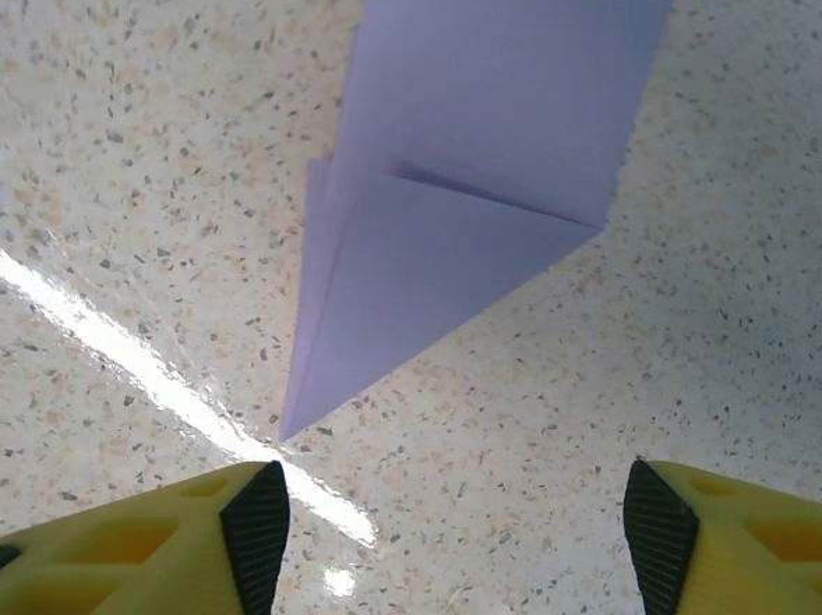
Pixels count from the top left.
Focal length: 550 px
> What vertical correction in the tool frame aligns the tool tip with the paper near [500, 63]? Reply in plain English.
In the end effector frame, the vertical misalignment between the approach axis and the paper is 0.058 m up.
> Exercise: find the lateral displacement from the fingertips to the paper. Reply in plain English.
Lining my fingers up with the paper takes a sideways move of 0.015 m right.
> how much further does the gripper need to advance to be level with the paper
Reply in plain English.
The approach-axis offset between the TCP and the paper is 0.129 m.
